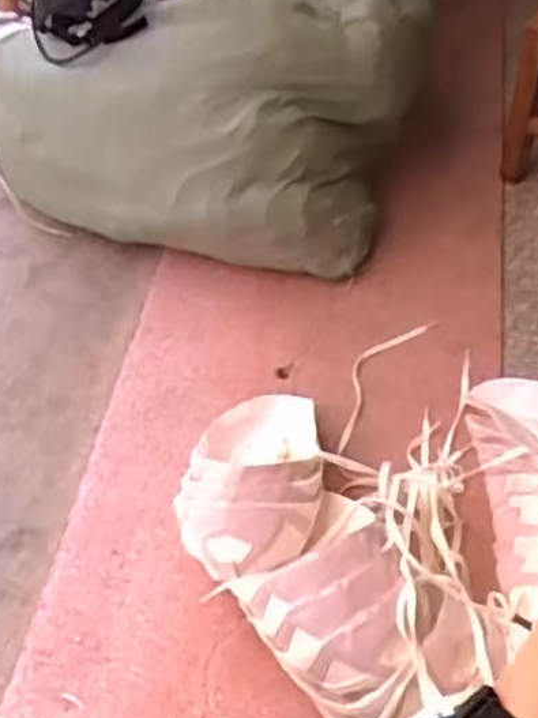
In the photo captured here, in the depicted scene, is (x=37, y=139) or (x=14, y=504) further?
(x=37, y=139)

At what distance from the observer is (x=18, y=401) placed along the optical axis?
115.7cm

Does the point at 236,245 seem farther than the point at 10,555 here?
Yes

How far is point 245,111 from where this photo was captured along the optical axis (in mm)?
1076

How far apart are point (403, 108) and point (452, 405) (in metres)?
0.438

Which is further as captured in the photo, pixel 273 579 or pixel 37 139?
pixel 37 139

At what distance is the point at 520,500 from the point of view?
34.85 inches

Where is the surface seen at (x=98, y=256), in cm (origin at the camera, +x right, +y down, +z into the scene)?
(-27.3, -16.4, 135.1)

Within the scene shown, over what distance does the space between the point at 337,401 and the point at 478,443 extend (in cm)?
20.9

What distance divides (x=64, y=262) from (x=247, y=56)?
1.572ft

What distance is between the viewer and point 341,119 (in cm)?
112.3

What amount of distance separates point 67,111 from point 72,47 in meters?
0.086

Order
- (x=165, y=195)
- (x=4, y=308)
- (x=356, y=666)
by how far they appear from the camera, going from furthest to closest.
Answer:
(x=4, y=308) → (x=165, y=195) → (x=356, y=666)

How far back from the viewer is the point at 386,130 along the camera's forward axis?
3.924ft

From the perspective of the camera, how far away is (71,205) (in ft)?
4.026

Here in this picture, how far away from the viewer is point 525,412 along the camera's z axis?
1.004 metres

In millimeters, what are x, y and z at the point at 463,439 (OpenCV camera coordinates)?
(245, 101, 1044)

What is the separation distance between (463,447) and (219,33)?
1.965ft

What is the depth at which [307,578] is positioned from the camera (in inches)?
30.08

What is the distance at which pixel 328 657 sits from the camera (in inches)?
29.82

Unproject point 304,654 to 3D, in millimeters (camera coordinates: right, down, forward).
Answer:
(33, 271, 768)

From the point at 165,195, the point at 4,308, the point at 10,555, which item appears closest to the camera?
the point at 10,555

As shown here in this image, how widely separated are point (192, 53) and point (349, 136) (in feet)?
0.794
